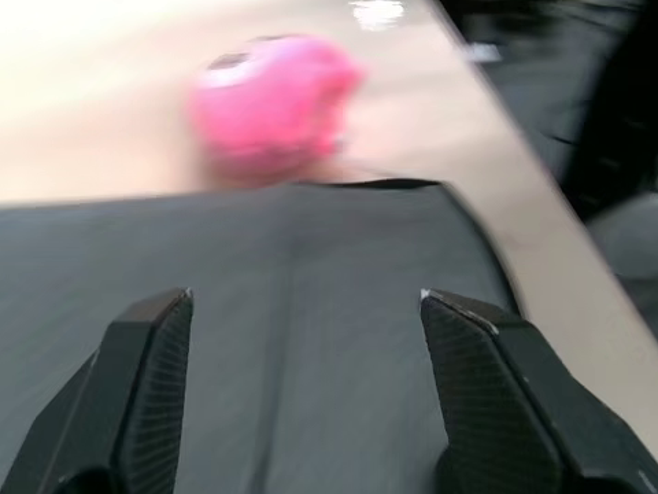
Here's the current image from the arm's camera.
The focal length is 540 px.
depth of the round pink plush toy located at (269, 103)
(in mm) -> Approx. 254 millimeters
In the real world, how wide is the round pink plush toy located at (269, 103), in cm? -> Approx. 9.2 centimeters
